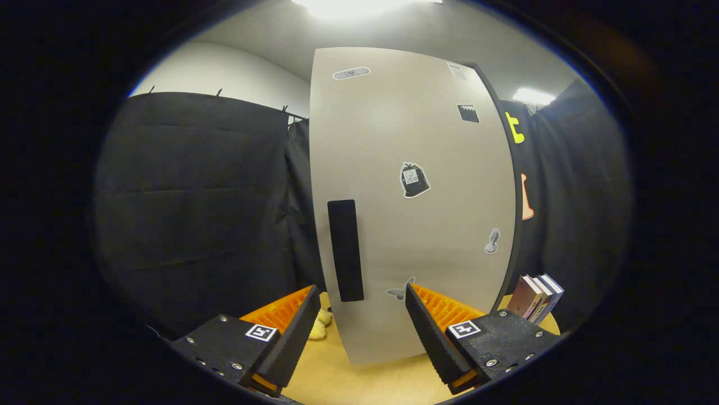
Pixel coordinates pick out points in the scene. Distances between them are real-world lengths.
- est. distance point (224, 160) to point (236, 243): 18.9 inches
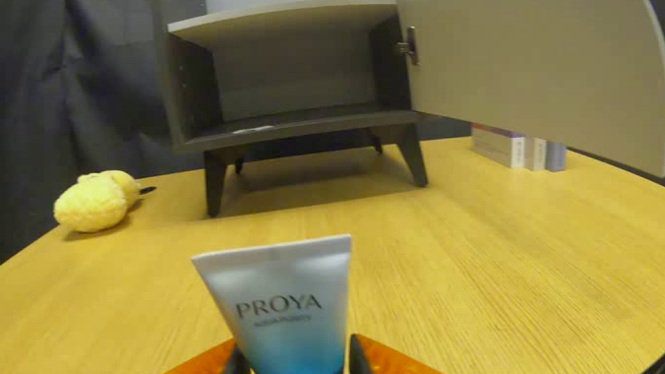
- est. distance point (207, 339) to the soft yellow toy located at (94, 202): 14.3 inches
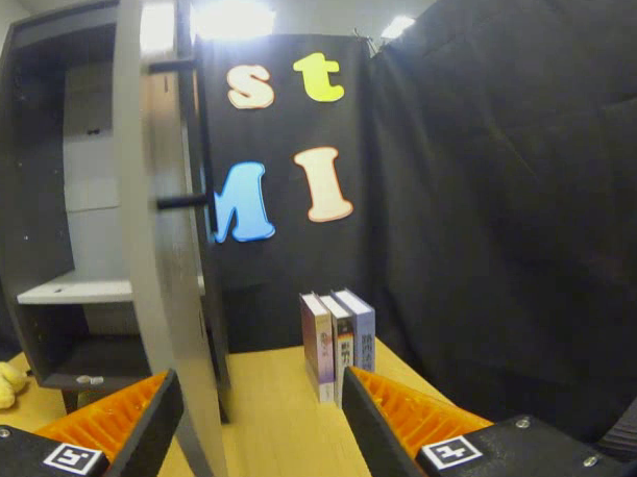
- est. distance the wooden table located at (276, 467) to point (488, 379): 25.8 inches
